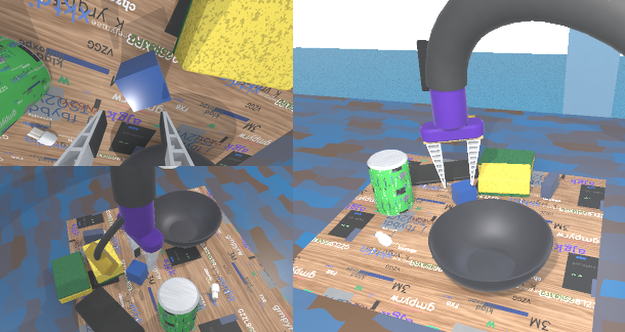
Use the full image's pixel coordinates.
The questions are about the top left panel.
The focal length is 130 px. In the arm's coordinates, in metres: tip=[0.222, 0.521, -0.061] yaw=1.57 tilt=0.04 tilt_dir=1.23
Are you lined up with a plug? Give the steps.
Plug: pixel (42, 136)
Spot straight below the gripper: (134, 105)
Error right in the picture ≈ -0.132 m
Error up in the picture ≈ -0.081 m
Picture right, in the arm's axes = (cos(yaw), sin(yaw)) = (cos(1.57), sin(1.57)) = (0.001, 1.000)
Picture up, in the arm's axes = (-sin(yaw), cos(yaw)) = (-1.000, 0.001)
Move = error right × picture right + error up × picture up = -0.132 × (0.001, 1.000) + (-0.081) × (-1.000, 0.001) = (0.081, -0.132) m
Target = tip + move = (0.222, 0.521) + (0.081, -0.132) = (0.303, 0.389) m
Length of the move = √(0.081² + (-0.132)²) = 0.155 m
Lined up (within 0.02 m)? 0.155 ≥ 0.02, so no
